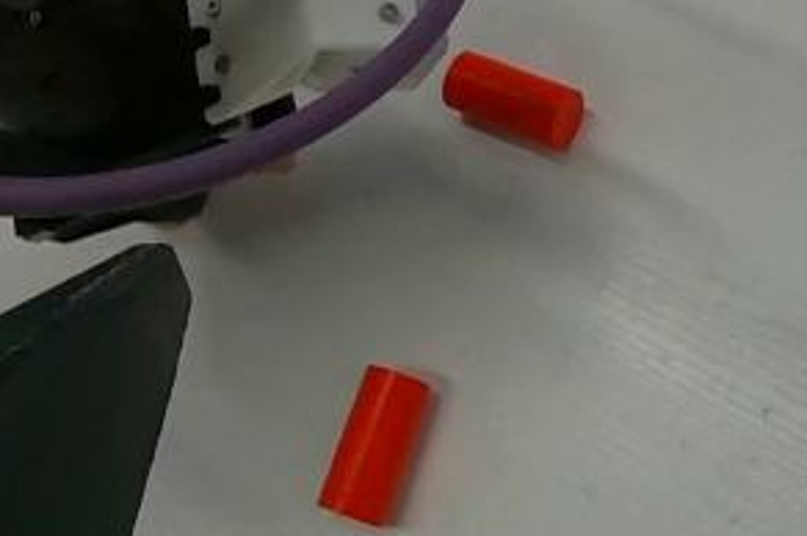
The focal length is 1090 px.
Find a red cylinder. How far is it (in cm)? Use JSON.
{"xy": [377, 451], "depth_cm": 36.3}
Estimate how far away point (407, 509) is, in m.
0.37
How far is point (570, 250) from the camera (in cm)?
39.3
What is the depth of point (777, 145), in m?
0.39
